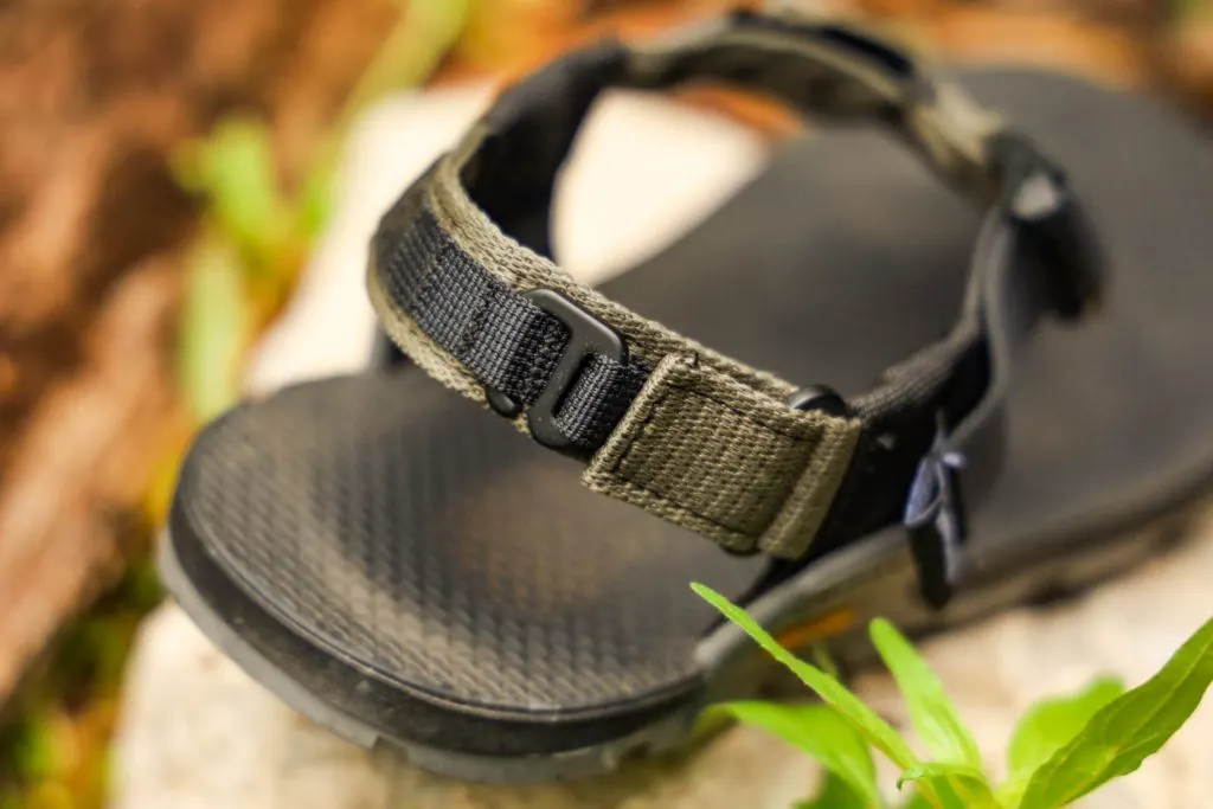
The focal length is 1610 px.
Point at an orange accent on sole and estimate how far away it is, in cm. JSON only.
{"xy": [817, 628], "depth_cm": 29.9}
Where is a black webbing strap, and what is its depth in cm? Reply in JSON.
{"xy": [504, 334], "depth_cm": 25.2}
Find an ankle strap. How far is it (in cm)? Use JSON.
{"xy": [678, 384], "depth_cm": 25.2}
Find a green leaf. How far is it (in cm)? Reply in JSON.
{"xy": [820, 685], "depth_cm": 23.9}
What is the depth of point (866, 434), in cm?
26.7
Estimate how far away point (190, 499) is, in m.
0.274
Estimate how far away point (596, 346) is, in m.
0.251
